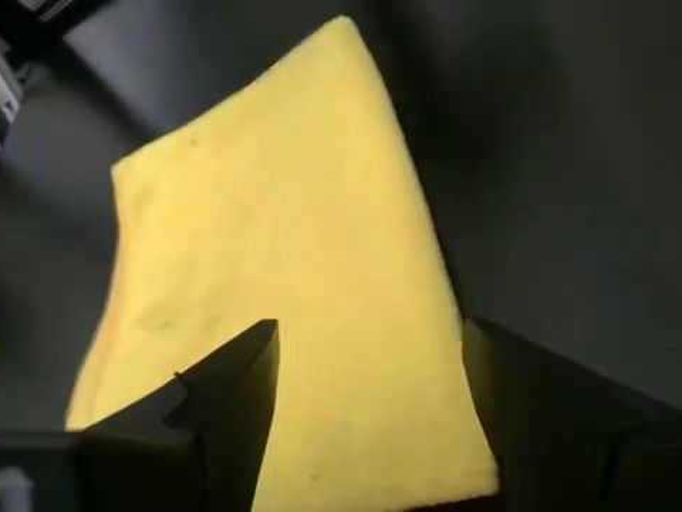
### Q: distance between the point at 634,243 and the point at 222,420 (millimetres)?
134 mm.

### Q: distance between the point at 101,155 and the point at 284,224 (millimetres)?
193 mm.

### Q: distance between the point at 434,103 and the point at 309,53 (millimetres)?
83 mm.

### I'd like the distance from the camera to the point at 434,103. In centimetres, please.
20.3 cm.

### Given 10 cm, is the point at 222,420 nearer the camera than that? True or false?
True.

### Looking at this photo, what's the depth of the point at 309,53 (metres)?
0.246 m.

